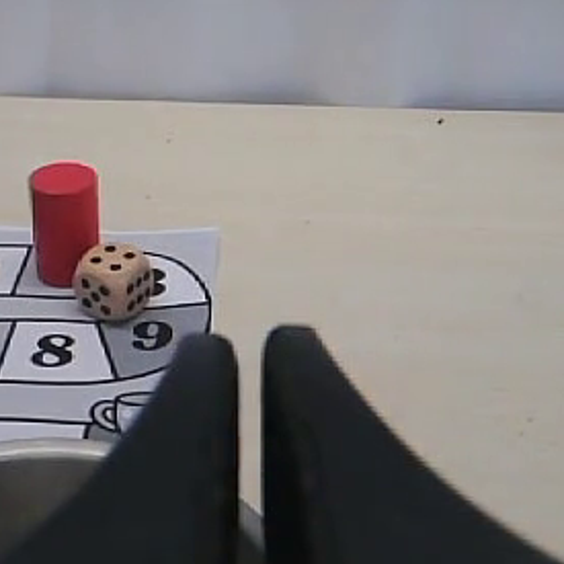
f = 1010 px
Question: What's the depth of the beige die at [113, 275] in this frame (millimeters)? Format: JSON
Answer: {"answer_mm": 473}

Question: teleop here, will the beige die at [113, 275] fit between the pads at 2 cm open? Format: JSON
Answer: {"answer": false}

